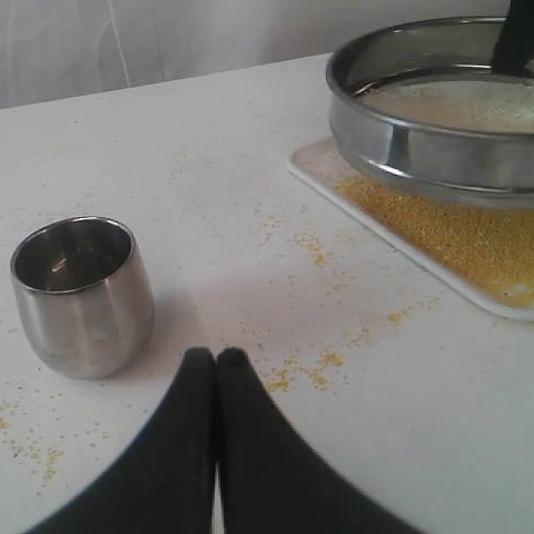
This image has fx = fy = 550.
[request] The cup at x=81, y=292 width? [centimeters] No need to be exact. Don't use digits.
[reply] Seven centimetres.
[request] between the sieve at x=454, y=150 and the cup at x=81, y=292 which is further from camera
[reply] The sieve.
